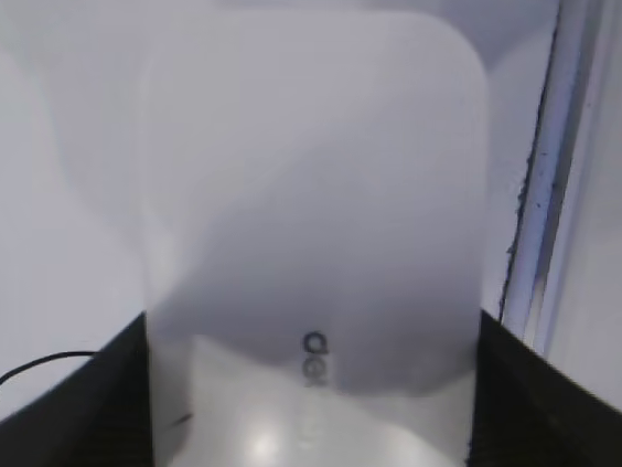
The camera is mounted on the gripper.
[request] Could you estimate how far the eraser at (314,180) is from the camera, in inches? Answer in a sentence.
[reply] Its depth is about 3.6 inches.
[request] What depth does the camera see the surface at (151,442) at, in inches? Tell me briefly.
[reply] 3.9 inches.
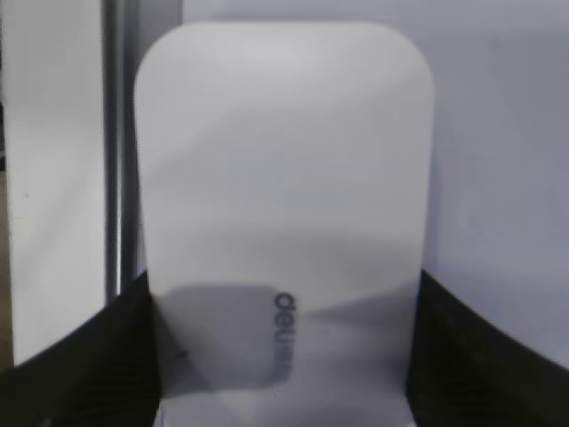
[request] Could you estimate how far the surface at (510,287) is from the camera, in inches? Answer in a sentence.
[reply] Its depth is about 5.8 inches.
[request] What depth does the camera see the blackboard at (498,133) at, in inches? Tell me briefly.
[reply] 5.1 inches.
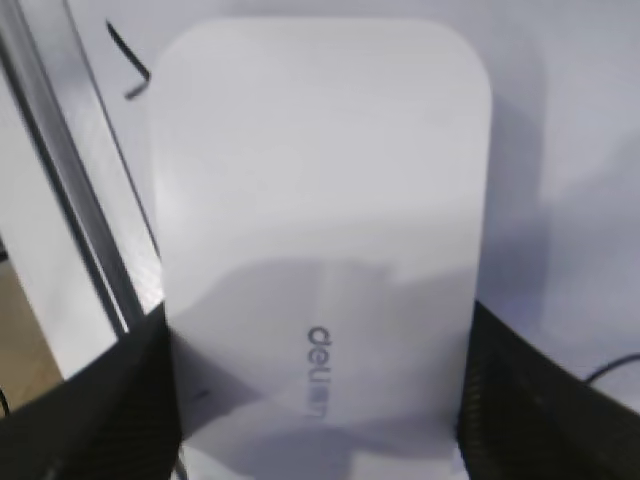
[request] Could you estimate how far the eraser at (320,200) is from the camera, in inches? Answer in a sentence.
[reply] Its depth is about 3.5 inches.
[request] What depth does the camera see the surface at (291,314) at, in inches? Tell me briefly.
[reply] 3.8 inches.
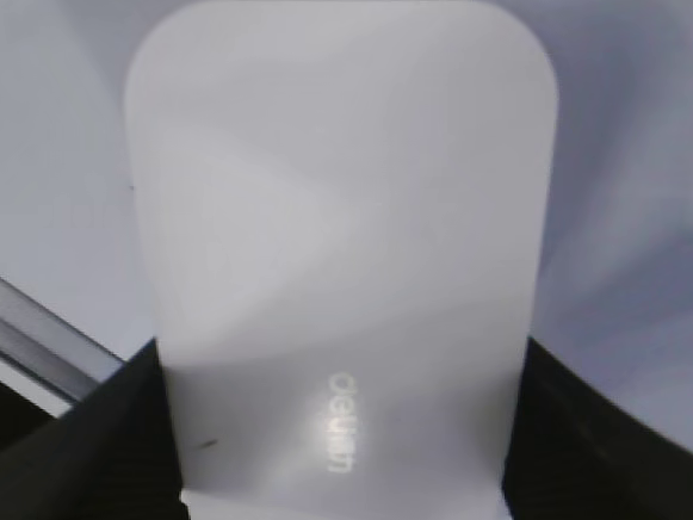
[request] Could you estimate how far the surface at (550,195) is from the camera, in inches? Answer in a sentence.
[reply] Its depth is about 4.6 inches.
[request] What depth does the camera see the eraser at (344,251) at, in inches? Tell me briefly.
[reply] 3.5 inches.
